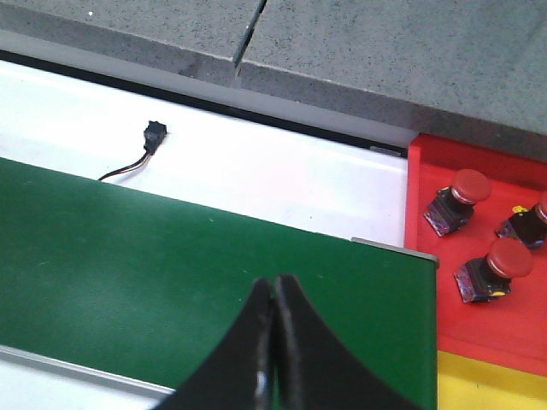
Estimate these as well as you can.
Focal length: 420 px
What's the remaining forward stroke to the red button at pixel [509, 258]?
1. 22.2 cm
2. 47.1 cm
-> 1.
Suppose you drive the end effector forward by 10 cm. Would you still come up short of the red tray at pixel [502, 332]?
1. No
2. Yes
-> 2.
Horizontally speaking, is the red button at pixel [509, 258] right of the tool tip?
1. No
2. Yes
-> 2.
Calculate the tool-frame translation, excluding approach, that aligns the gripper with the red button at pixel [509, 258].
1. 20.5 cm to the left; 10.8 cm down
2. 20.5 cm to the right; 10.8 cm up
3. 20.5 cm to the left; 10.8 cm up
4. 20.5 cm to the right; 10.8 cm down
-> 4.
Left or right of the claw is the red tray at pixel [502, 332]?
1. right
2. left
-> 1.
